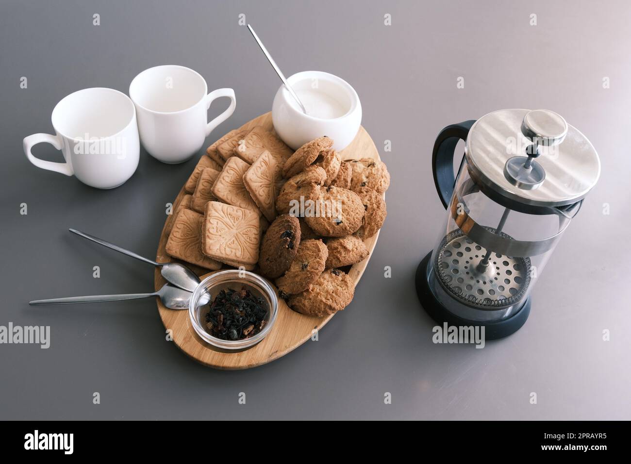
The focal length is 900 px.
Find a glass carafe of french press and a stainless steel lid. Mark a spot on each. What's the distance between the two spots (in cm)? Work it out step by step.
Glass carafe of french press: pixel (501, 215), depth ≈ 77.9 cm
Stainless steel lid: pixel (532, 157), depth ≈ 71.5 cm
Gap in the image plane ≈ 4.6 cm
Depth gap = 77.9 - 71.5 = 6.4 cm
Straight-line distance = √(gap in the image plane² + depth gap²) = √(4.6² + 6.4²) = 7.9 cm
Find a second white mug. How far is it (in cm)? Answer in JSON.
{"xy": [174, 111], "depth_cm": 92.6}
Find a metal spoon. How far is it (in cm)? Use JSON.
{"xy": [164, 295], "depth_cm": 80.1}
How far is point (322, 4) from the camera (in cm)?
113.3
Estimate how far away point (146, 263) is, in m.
0.853
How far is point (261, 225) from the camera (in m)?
0.840
